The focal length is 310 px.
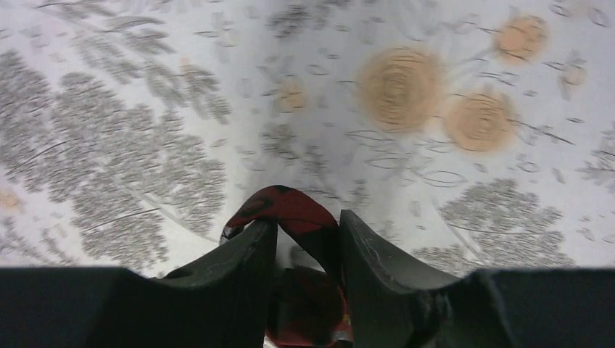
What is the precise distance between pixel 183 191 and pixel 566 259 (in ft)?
0.679

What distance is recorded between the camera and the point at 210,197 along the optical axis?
0.171 m

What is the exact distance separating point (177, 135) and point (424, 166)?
0.127m

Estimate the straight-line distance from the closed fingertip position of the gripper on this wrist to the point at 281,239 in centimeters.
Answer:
2.5

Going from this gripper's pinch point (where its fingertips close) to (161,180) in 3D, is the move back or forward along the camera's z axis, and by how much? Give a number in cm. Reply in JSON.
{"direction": "forward", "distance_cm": 2.2}

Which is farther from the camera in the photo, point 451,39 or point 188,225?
point 188,225

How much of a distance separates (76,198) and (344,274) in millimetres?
160

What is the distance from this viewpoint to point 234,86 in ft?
0.503

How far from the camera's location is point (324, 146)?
158mm

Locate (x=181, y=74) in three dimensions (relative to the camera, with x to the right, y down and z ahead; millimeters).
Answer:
(-64, -51, 154)

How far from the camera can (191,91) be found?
0.512 ft

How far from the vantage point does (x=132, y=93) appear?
0.159 metres

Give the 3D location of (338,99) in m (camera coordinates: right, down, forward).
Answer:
(0.013, -0.037, 0.151)

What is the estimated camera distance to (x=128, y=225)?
0.596ft

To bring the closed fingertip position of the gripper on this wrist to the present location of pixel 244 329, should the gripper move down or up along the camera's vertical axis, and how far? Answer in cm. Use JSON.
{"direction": "down", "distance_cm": 1.9}

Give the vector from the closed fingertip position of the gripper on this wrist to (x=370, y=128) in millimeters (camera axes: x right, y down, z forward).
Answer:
(30, -42, 4)

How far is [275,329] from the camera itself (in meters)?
0.131

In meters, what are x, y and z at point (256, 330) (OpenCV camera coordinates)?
(-0.016, 0.046, 0.093)

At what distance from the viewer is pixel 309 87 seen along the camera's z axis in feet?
0.493

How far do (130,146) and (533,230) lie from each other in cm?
21.6

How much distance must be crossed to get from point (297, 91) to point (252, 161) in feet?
0.140

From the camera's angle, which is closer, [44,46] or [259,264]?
[259,264]

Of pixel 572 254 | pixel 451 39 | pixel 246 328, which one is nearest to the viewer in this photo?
pixel 246 328

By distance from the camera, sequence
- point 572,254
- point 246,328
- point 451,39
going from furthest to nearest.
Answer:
point 572,254, point 451,39, point 246,328

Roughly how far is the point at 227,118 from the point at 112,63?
0.064m

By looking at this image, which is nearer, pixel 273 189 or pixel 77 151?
pixel 273 189

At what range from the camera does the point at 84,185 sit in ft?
0.581
